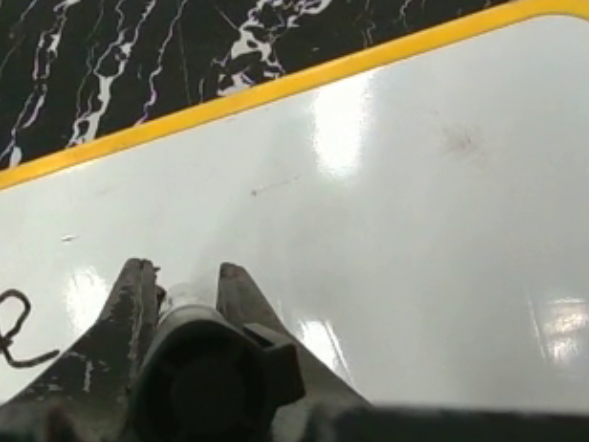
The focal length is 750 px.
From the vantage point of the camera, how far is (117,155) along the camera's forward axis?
229mm

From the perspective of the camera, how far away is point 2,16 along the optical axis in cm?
55.6

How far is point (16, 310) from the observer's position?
24.4 centimetres

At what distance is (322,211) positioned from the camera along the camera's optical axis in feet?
0.723

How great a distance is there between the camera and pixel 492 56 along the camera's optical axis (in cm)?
20.7

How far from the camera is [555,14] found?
8.00 inches

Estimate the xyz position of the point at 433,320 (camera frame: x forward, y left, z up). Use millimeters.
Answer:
(218, -38, -28)

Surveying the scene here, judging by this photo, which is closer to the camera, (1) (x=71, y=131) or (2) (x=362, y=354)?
(2) (x=362, y=354)

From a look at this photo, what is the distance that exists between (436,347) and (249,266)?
5.8 centimetres

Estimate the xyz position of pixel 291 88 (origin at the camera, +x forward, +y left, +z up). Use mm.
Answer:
(218, 1, 38)

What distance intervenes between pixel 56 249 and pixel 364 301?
0.100 metres

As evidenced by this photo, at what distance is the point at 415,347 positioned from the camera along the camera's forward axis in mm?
220

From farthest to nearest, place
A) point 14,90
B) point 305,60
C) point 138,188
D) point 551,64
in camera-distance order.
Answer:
point 14,90, point 305,60, point 138,188, point 551,64

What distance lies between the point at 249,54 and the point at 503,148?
282 millimetres

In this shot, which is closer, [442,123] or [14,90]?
[442,123]

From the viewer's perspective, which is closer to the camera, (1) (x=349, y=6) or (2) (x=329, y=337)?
(2) (x=329, y=337)

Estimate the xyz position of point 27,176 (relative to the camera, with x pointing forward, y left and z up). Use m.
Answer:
(0.236, 0.087, 0.014)

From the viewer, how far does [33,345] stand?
24.4cm

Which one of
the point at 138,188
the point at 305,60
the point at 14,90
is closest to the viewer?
the point at 138,188

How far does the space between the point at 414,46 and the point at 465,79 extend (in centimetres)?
1.7

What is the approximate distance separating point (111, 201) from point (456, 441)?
0.667 ft

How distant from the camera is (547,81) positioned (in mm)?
205
